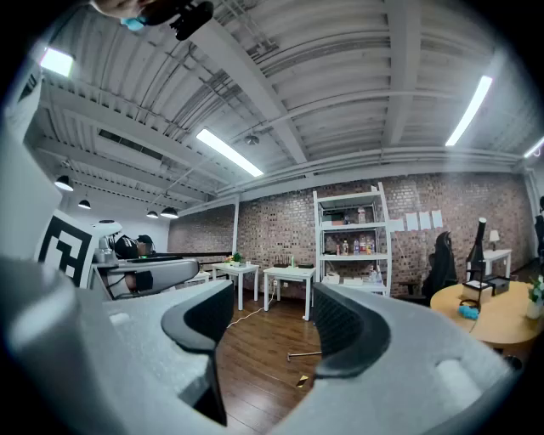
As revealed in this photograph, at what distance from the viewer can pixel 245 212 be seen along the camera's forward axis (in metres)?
3.269

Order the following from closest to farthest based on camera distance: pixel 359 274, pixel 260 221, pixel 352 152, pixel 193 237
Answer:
pixel 359 274, pixel 352 152, pixel 260 221, pixel 193 237

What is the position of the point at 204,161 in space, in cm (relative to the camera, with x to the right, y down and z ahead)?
(-117.8, -98.6, 192.1)

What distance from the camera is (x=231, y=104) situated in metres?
1.309

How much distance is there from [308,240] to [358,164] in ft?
5.456

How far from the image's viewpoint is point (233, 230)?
337.1cm

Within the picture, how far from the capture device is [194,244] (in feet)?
13.973

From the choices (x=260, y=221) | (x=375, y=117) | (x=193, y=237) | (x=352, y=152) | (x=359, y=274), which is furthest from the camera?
(x=193, y=237)

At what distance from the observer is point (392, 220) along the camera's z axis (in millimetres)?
1696

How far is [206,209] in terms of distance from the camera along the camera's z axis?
4186mm

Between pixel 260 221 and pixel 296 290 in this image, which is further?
pixel 260 221

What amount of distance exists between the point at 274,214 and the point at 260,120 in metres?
1.851

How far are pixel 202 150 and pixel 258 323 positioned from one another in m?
3.153

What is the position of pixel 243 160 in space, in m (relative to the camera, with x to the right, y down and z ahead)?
(-0.427, -0.833, 1.698)

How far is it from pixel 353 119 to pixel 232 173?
2.754 m

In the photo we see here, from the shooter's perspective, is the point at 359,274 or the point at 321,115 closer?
the point at 321,115

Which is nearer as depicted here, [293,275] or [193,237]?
[293,275]

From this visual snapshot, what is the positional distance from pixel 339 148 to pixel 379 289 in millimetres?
2405

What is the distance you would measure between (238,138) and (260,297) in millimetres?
3146

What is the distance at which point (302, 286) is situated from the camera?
2.276 meters

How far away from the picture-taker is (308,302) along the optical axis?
65.00 inches

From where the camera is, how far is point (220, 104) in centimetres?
129.5

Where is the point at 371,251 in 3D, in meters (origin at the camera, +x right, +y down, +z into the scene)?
(1.308, 0.445, 1.456)
